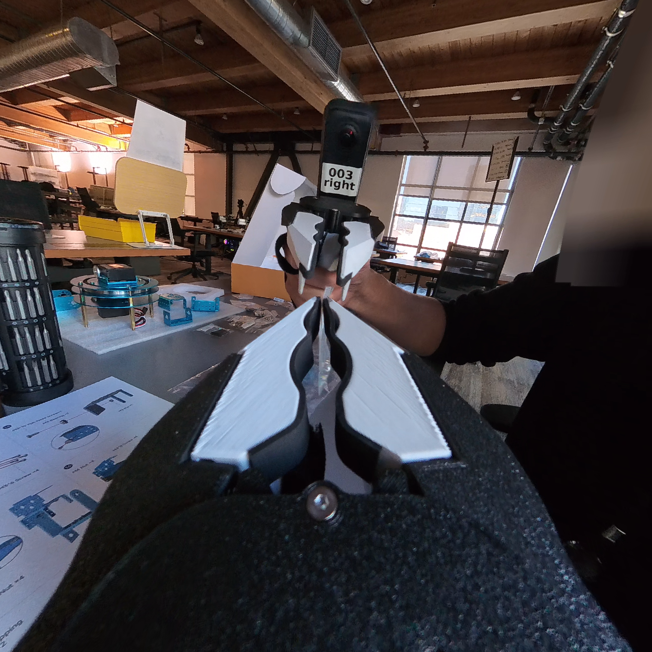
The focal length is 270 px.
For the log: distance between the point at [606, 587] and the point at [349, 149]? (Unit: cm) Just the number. 43.9
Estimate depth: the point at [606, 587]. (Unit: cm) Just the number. 22.9
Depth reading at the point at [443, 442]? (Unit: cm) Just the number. 6.7
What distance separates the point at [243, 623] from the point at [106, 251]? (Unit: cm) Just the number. 148.0
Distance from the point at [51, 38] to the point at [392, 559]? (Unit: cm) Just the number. 567.7
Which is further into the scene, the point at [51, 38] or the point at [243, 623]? point at [51, 38]
